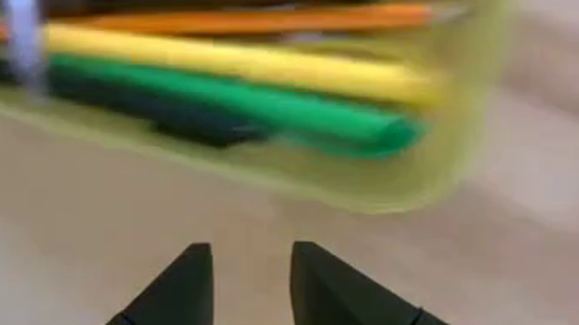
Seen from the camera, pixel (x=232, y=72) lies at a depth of 17.7 cm.
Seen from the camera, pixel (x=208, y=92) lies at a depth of 17.6 cm.
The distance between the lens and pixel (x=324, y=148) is 18.4 cm.
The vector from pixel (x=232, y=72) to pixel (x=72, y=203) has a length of 8.0 cm.
